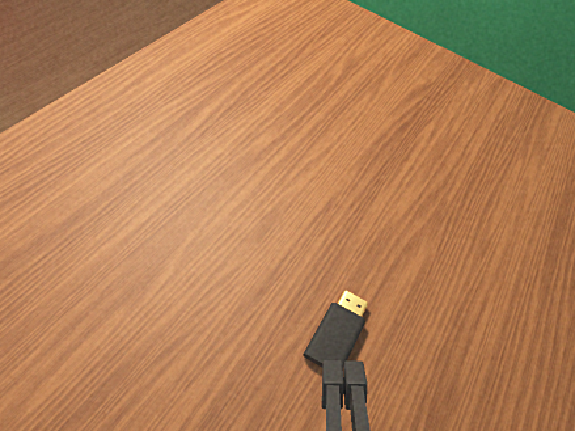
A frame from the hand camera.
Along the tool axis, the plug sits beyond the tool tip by 4.1 cm.
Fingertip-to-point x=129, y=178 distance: 18.5 cm.
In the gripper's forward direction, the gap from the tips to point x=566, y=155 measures 18.2 cm.
